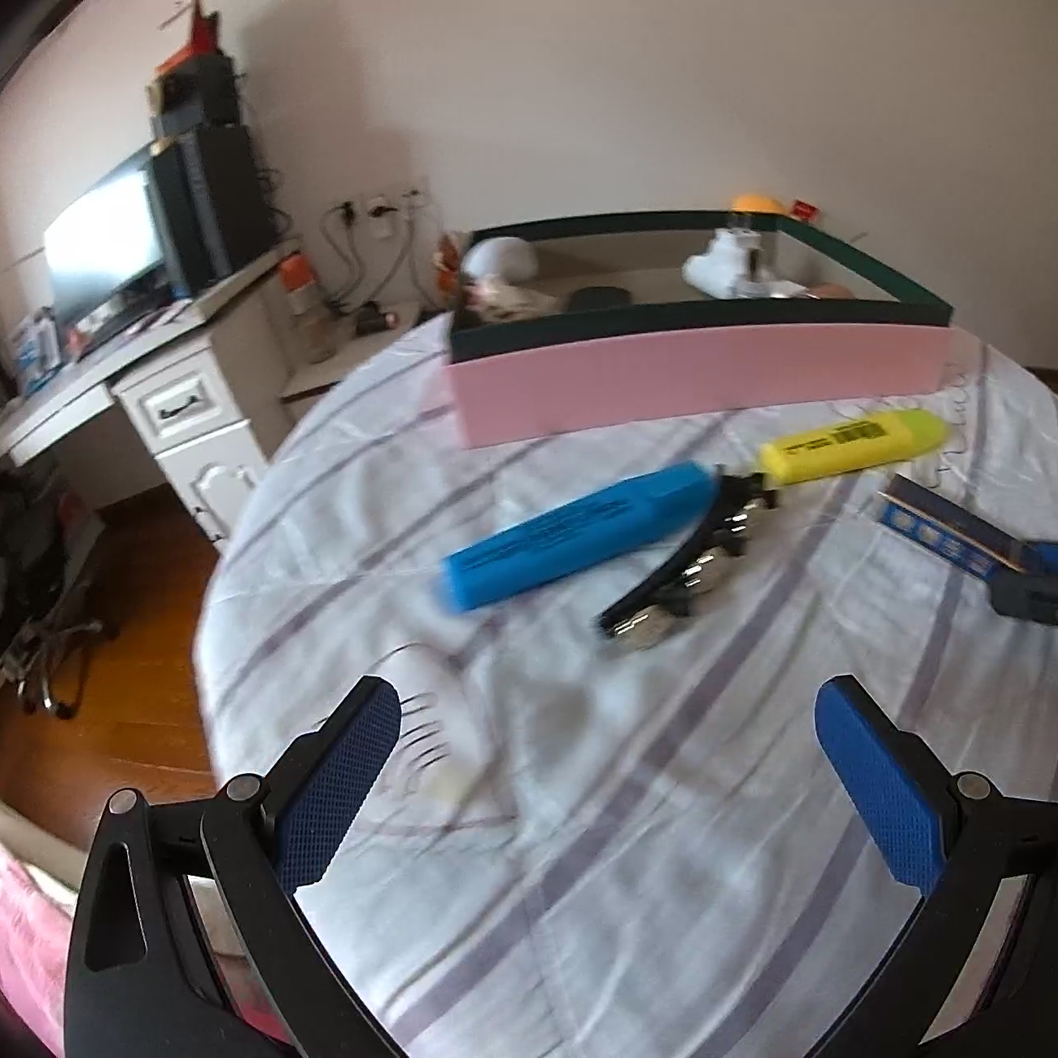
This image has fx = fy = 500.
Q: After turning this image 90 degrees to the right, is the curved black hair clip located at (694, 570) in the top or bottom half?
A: bottom
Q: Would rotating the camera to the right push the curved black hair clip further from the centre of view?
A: no
